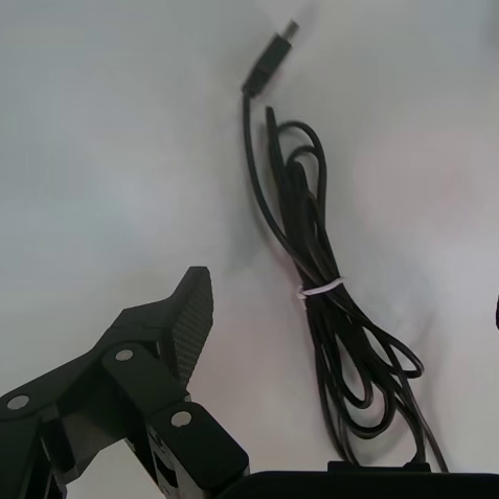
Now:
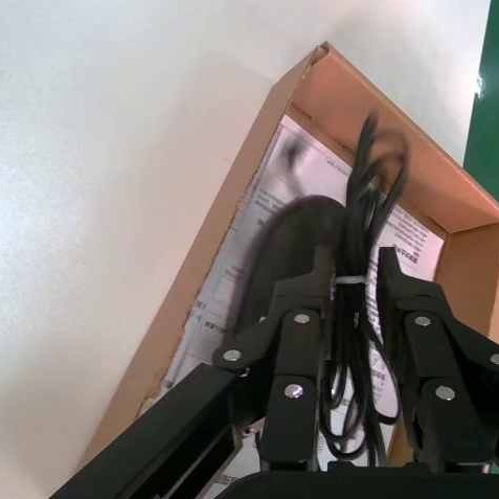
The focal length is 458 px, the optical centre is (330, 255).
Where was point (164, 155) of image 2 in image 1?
out of view
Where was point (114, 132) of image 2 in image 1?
out of view
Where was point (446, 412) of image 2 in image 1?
on the gripper
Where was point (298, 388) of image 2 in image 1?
on the gripper
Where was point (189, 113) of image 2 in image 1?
out of view
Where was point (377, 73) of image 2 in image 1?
out of view
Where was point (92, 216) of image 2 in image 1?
out of view
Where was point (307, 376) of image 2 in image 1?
on the gripper
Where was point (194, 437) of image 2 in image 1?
on the gripper
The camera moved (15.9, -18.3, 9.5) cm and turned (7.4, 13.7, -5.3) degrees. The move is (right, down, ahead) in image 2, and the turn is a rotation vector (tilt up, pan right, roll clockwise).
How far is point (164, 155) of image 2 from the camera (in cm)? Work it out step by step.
Match in image 1: out of view, so can't triangulate
Depth: about 23.2 cm
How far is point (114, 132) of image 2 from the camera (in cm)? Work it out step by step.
Match in image 1: out of view, so can't triangulate
Depth: about 22.1 cm
